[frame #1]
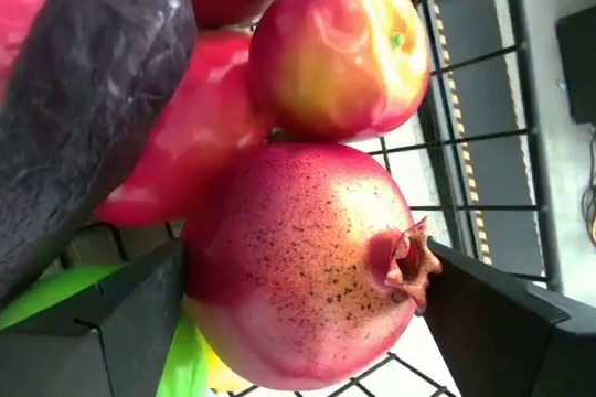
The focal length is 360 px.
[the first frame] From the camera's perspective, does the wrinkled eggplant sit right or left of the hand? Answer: left
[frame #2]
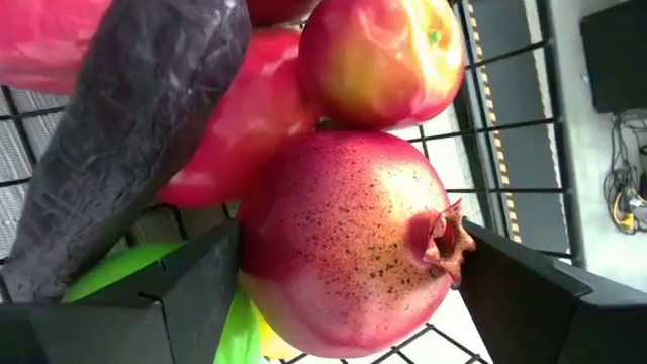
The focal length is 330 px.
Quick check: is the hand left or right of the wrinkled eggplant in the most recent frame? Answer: right
